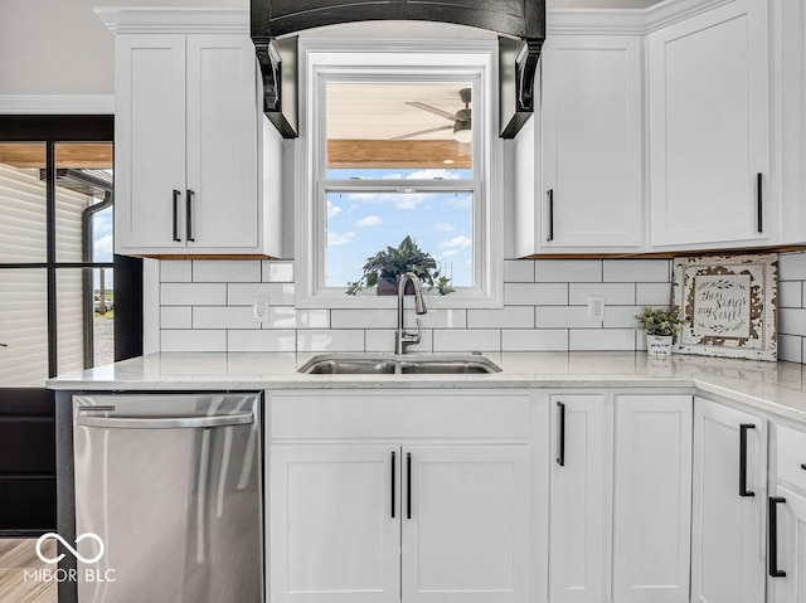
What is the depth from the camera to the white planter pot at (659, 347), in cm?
201.8
